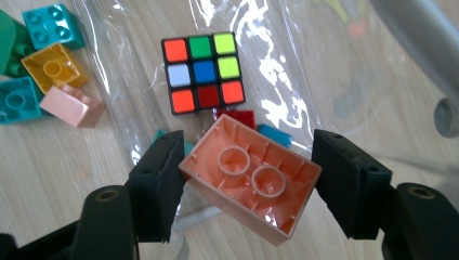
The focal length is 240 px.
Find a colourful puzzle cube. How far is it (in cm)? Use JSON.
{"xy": [202, 74], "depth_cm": 17.2}
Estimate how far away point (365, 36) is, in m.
0.26
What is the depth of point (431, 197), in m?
0.06
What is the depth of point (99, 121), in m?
0.21
